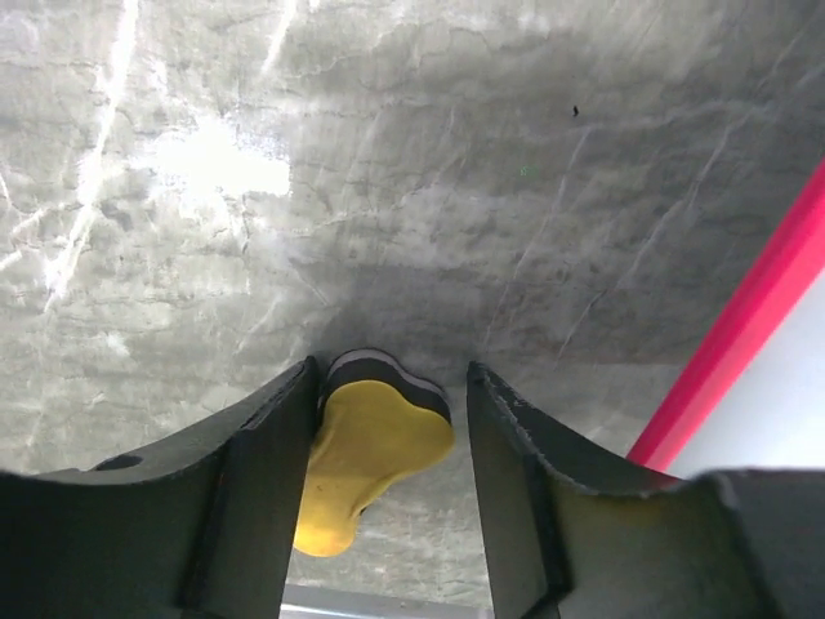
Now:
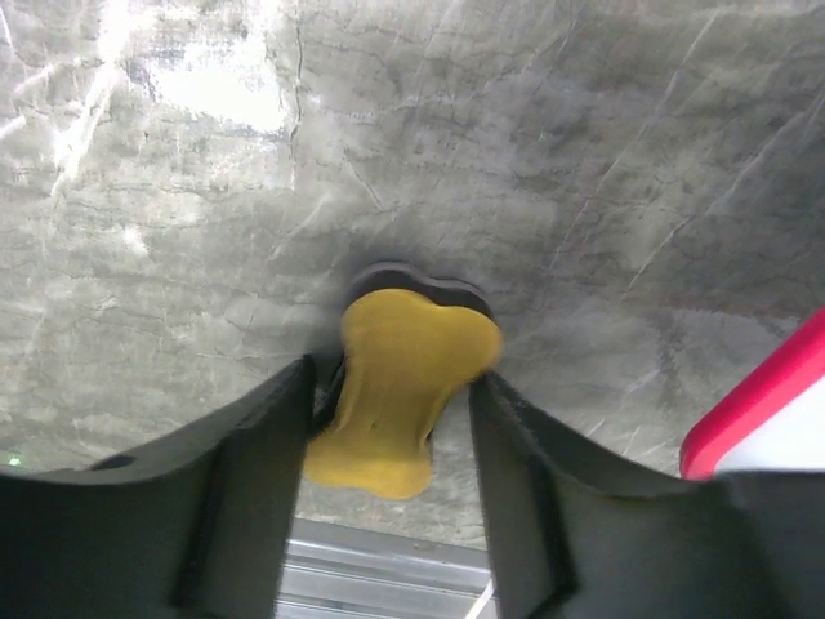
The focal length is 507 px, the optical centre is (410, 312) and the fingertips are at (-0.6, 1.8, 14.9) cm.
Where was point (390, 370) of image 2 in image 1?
[353, 445]
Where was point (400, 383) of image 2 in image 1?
[358, 458]
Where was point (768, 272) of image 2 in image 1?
[684, 334]
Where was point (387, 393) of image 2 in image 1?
[342, 464]
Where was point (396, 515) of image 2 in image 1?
[378, 575]
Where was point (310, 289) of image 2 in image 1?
[273, 376]
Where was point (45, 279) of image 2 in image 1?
[42, 381]
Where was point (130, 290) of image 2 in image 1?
[116, 386]
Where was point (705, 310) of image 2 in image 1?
[633, 370]
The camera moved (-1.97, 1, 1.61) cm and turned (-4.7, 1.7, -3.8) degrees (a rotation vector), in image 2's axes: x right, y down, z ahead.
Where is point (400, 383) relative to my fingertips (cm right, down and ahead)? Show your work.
Match in image 1: (358, 458)
Lens distortion: small
Corrected for the turn = (358, 458) rotated by (4.7, -1.7, 3.8) degrees = (336, 410)
Disparity in x = 336 − 400 = -64 px
Pixels from centre = 336 − 410 = -74 px
Depth = (focal length × move right − pixels from centre × move ahead) ÷ disparity = (507 × (-1.97) − (-74) × 1.61) ÷ (-64) = (-998.79 − (-119.14)) ÷ (-64) = -879.65 ÷ (-64) = 13.7 cm
Right of the camera = (x − centre x) × depth ÷ focal length = (400 − 410) × 13.7 ÷ 507 = -0.3 cm
Down from the camera = (y − centre y) × depth ÷ focal length = (383 − 312) × 13.7 ÷ 507 = 1.9 cm
Offset = (right, down, depth) − fingertips = (-0.3, 1.9, 13.7) − (-0.6, 1.8, 14.9) = (0.3, 0.1, -1.2) cm
Between the fingers? yes
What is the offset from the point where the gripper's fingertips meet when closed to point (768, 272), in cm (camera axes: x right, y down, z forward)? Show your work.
Match in image 1: (684, 334)
Lens distortion: small
Corrected for the turn = (684, 334) rotated by (4.7, -1.7, 3.8) degrees = (664, 310)
Disparity in x = 664 − 768 = -104 px
Pixels from centre = 664 − 410 = 254 px
Depth = (focal length × move right − pixels from centre × move ahead) ÷ disparity = (507 × (-1.97) − 254 × 1.61) ÷ (-104) = (-998.79 − 408.94) ÷ (-104) = -1407.73 ÷ (-104) = 13.5 cm
Right of the camera ≈ 9.7 cm
Down from the camera ≈ -1.1 cm
Offset = (right, down, depth) − fingertips = (9.7, -1.1, 13.5) − (-0.6, 1.8, 14.9) = (10.3, -2.9, -1.4) cm
Between the fingers? no
